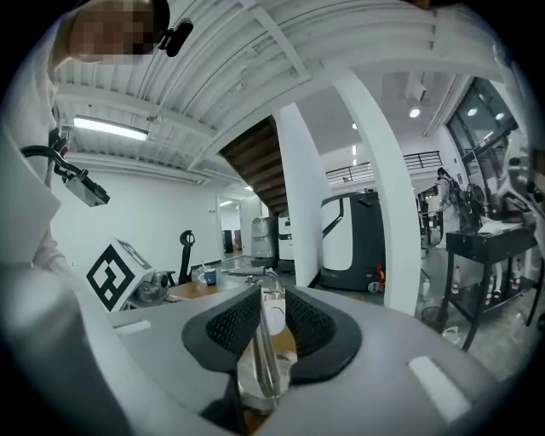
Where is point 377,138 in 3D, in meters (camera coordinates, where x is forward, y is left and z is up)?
(0.729, -0.818, 0.635)

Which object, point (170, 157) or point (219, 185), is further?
point (219, 185)

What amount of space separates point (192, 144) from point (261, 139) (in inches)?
60.32

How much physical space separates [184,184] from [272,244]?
308.4cm

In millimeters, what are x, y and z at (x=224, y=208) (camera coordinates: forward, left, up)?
(4582, 1776, 441)

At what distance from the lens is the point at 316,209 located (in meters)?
2.04

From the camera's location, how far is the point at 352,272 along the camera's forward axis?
3.793 feet

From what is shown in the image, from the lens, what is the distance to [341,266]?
125.6 centimetres

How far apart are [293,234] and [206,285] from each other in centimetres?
95.3

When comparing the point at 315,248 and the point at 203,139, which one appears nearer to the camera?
the point at 315,248

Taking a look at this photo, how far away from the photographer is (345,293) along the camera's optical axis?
3.785 ft

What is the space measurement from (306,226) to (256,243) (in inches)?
63.90

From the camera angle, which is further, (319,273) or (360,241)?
(319,273)

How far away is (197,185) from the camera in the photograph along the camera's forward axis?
3.65 metres

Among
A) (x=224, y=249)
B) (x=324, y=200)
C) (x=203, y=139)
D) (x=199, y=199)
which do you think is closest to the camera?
(x=324, y=200)

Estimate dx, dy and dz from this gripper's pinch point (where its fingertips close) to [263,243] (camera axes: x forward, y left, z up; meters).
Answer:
(2.658, 0.183, -0.470)

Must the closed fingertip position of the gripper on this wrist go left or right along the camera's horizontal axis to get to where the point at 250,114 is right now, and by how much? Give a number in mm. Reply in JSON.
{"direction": "left", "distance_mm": 304}

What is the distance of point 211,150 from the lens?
7.451 feet

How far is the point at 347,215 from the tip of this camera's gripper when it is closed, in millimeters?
1401

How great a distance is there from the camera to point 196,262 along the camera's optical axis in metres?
3.25

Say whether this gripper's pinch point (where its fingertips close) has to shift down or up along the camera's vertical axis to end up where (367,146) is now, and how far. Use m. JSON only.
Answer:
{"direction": "up", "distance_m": 0.685}

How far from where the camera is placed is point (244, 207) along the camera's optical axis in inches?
186.22

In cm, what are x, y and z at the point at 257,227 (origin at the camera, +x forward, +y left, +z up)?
(289.9, 33.4, -17.7)

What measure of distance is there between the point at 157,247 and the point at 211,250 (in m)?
1.58

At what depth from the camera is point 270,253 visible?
2646 millimetres

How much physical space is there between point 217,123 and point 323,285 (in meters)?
3.09

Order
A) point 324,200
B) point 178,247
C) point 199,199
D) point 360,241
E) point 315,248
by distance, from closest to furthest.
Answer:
point 360,241 < point 324,200 < point 315,248 < point 178,247 < point 199,199
